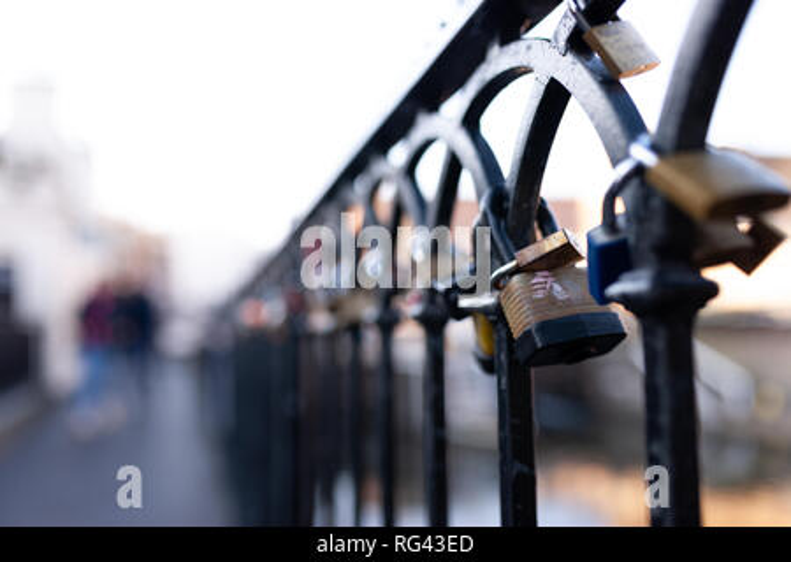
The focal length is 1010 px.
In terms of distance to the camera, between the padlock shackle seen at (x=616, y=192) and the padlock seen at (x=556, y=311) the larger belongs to the padlock.
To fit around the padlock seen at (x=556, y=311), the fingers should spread 5.5 centimeters.
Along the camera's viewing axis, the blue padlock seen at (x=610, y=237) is 40.5 centimeters out.
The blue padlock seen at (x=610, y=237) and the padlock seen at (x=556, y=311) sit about 6.4 centimeters from each other.
